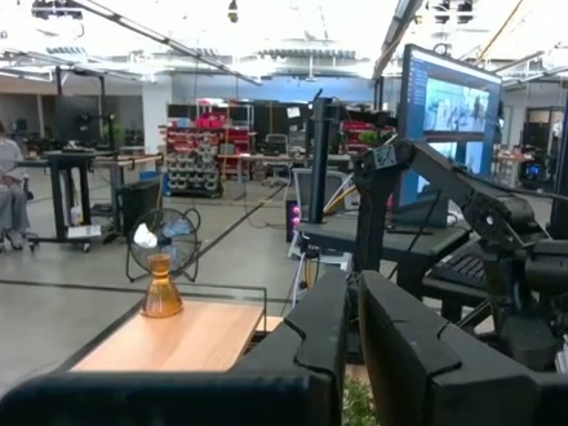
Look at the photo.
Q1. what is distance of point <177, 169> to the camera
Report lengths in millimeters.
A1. About 4384 mm

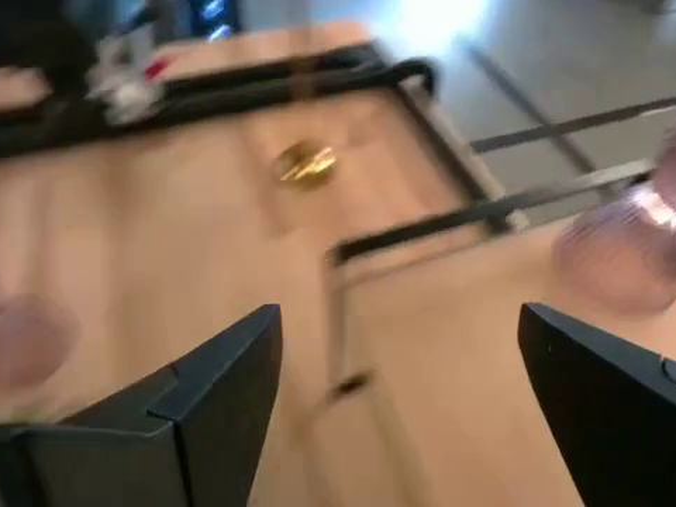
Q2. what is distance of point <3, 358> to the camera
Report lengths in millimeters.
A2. About 375 mm

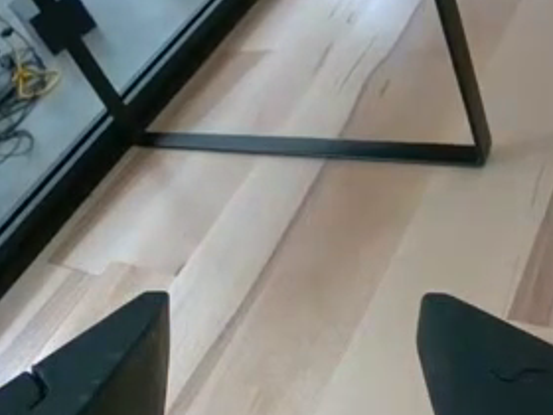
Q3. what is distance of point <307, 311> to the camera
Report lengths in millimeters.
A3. About 228 mm

